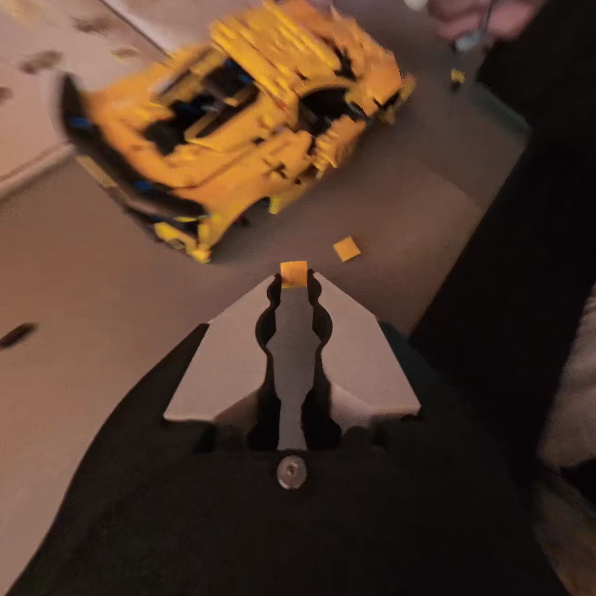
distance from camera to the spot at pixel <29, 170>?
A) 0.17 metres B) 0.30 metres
A
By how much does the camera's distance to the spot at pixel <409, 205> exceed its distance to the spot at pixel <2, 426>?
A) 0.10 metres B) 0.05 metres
A
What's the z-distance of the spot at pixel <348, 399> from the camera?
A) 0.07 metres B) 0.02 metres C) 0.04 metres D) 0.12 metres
A
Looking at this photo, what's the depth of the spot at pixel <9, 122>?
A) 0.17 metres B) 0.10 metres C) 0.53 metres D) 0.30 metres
A
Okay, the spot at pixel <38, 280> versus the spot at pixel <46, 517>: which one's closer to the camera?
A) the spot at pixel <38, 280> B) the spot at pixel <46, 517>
B
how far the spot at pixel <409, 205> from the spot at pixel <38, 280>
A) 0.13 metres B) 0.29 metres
B
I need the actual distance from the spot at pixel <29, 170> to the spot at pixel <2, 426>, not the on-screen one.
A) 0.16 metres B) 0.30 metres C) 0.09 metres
A
